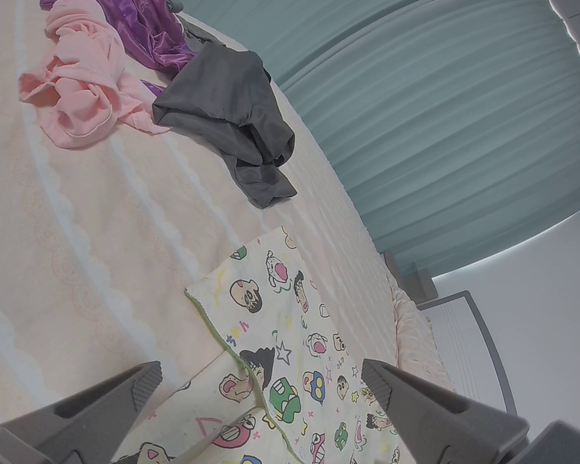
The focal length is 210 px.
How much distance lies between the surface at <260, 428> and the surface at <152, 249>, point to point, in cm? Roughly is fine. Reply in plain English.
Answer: My estimate is 19 centimetres.
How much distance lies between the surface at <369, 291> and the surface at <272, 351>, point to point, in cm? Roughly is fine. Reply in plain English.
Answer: My estimate is 58 centimetres.
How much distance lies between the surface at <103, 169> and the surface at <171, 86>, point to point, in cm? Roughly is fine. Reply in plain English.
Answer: My estimate is 16 centimetres.
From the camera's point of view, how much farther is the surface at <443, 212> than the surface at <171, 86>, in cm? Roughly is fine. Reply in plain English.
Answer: 113 centimetres, approximately.
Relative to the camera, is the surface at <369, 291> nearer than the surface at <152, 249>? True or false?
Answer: false
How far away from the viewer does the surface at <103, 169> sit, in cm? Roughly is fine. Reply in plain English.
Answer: Depth: 15 centimetres.
